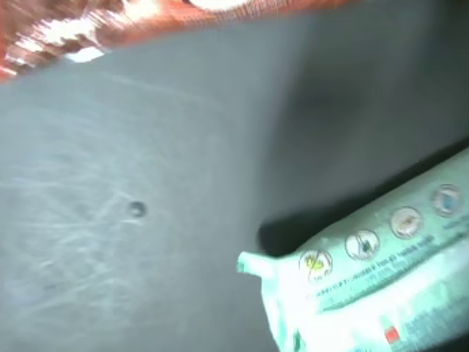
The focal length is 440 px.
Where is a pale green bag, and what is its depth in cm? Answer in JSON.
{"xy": [416, 272], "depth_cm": 17.4}
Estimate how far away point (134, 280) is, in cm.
19.2
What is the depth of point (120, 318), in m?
0.197
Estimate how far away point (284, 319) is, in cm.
17.6
